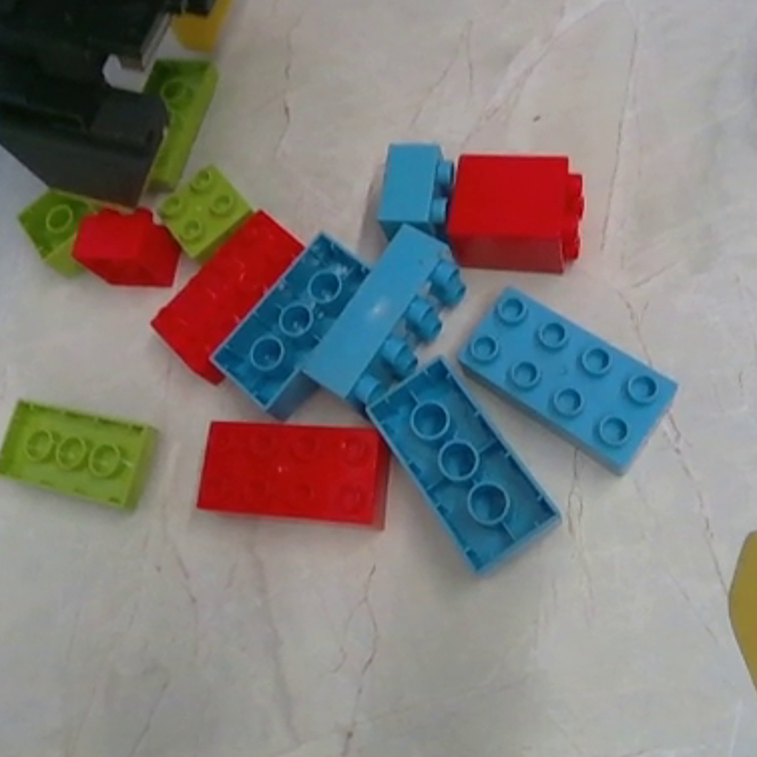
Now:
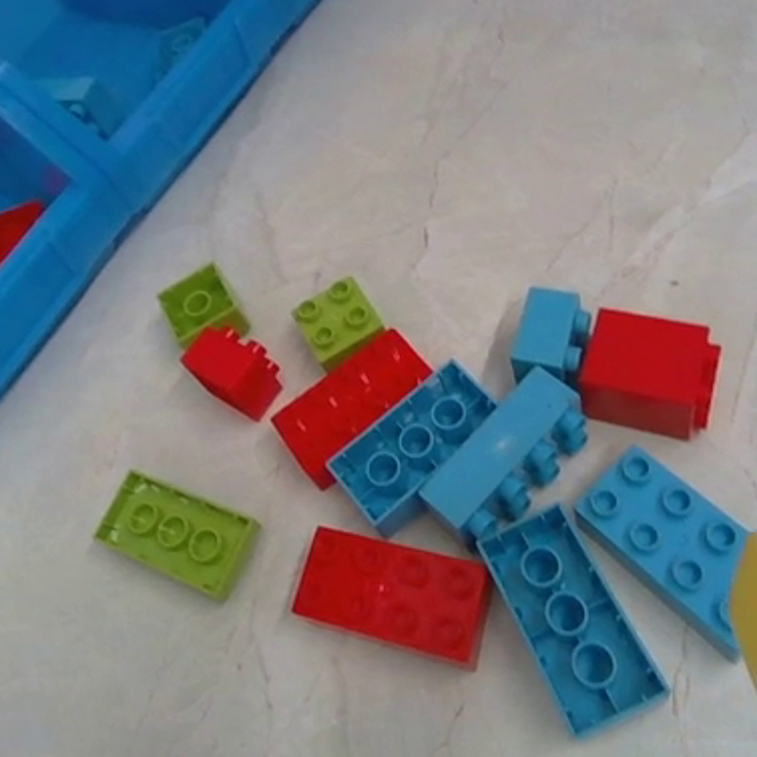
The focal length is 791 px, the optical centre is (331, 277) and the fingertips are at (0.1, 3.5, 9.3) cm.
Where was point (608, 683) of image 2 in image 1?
[504, 517]
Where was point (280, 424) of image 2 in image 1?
[160, 327]
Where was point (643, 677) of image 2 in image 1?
[535, 506]
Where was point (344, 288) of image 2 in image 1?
[206, 177]
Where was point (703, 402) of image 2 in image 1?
[570, 233]
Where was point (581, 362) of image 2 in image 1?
[447, 213]
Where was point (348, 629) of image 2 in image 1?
[254, 514]
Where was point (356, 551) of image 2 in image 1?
[250, 438]
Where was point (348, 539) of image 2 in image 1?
[241, 428]
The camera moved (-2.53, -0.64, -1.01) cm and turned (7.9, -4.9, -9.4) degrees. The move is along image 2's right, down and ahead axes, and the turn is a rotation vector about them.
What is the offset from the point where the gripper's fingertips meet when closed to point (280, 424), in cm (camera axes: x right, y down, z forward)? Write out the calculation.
Match in image 1: (160, 327)
Lens distortion: small
Corrected for the turn = (160, 327) rotated by (-7.9, 4.9, 9.4) degrees = (213, 413)
Parallax in x = 213 - 280 = -67 px
Pixels from centre = 213 - 331 = -118 px
Depth = (focal length * move right - pixels from centre * move ahead) / parallax = (791 * (-2.53) - (-118) * (-1.01)) / (-67) = (-2001.23 - 119.18) / (-67) = -2120.41 / (-67) = 31.6 cm
Right of the camera = (x - centre x) * depth / focal length = (280 - 331) * 31.6 / 791 = -2.0 cm
Down from the camera = (y - centre y) * depth / focal length = (424 - 277) * 31.6 / 791 = 5.9 cm
Offset = (right, down, depth) - fingertips = (-2.0, 5.9, 31.6) - (0.1, 3.5, 9.3) = (-2.1, 2.4, 22.3) cm
Between the fingers? no
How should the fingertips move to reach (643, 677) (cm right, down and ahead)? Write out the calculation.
Match in image 1: (535, 506)
Lens distortion: small
Corrected for the turn = (535, 506) rotated by (-7.9, 4.9, 9.4) degrees = (569, 676)
Parallax in x = 569 - 643 = -74 px
Pixels from centre = 569 - 331 = 238 px
Depth = (focal length * move right - pixels from centre * move ahead) / parallax = (791 * (-2.53) - 238 * (-1.01)) / (-74) = (-2001.23 - (-240.38)) / (-74) = -1760.85 / (-74) = 23.8 cm
Right of the camera ≈ 9.5 cm
Down from the camera ≈ 12.2 cm
Offset = (right, down, depth) - fingertips = (9.5, 12.2, 23.8) - (0.1, 3.5, 9.3) = (9.4, 8.7, 14.5) cm
Between the fingers? no
